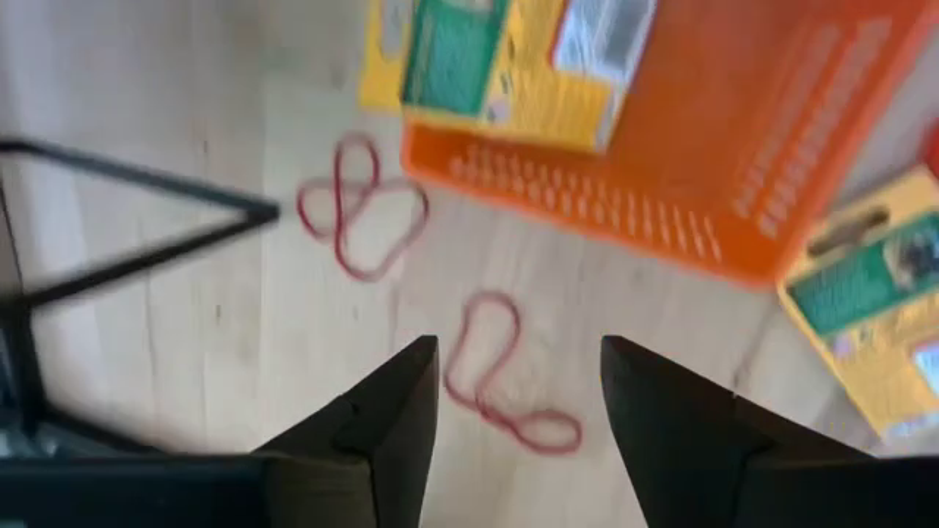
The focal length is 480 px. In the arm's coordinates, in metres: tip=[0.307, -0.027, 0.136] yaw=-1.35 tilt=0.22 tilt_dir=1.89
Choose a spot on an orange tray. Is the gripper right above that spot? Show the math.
Orange tray: pixel (771, 74)
Spot straight below the gripper: (554, 205)
Gap right in the image ≈ 0.086 m
Gap up in the image ≈ 0.062 m
Image right, in the arm's axes = (cos(yaw), sin(yaw)) = (cos(-1.35), sin(-1.35)) = (0.219, -0.976)
Image up, in the arm's axes = (-sin(yaw), cos(yaw)) = (0.976, 0.219)
Move = gap right × image right + gap up × image up = 0.086 × (0.219, -0.976) + 0.062 × (0.976, 0.219) = (0.079, -0.070) m
Goal = tip + move = (0.307, -0.027) + (0.079, -0.070) = (0.386, -0.097) m
Length of the move = √(0.079² + (-0.070)²) = 0.106 m
Lined up (within 0.02 m)? 0.106 ≥ 0.02, so no
